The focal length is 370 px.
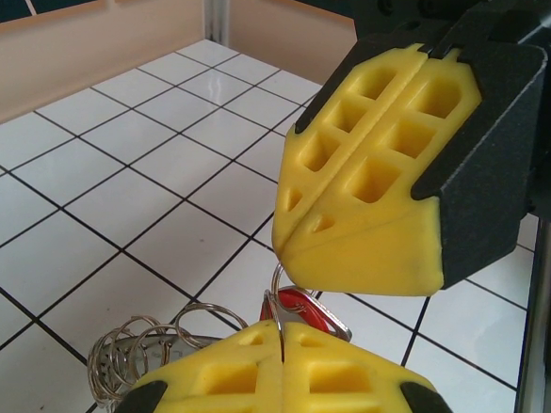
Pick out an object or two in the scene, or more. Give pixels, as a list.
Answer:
- key (305,309)
- keyring (131,354)

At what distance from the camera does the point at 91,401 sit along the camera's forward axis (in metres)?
0.29

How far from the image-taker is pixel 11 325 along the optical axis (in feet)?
1.08

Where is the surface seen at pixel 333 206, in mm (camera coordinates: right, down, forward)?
(14, 0, 88)

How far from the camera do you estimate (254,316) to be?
0.36 meters

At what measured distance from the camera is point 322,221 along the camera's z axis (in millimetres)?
90

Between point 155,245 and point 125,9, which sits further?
point 125,9

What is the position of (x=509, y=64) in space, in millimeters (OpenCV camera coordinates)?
(49, -30, 78)

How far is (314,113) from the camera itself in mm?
107

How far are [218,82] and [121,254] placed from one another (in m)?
0.40

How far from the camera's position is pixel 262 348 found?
3.01 inches

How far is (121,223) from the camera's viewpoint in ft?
1.40

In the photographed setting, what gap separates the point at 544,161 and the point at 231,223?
36.4cm

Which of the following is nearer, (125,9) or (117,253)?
(117,253)

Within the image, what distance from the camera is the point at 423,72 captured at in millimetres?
91

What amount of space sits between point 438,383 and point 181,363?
1.119 ft

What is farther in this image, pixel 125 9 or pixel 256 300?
pixel 125 9

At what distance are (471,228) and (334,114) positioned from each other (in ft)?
0.15
